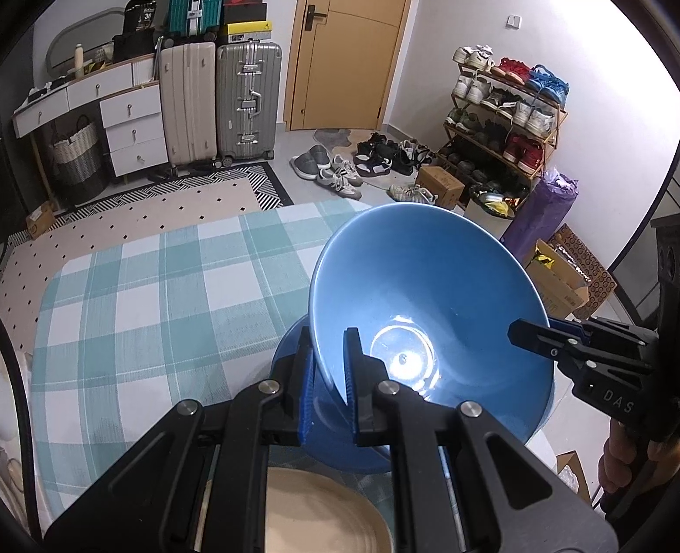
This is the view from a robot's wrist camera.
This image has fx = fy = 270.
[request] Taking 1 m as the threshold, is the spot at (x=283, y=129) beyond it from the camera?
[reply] yep
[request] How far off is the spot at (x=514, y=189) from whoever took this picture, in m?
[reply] Close to 1.48 m.
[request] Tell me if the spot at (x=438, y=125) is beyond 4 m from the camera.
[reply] nope
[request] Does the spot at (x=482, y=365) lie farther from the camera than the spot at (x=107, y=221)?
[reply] nope
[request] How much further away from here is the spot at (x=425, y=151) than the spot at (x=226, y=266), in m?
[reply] Depth difference is 1.53 m.
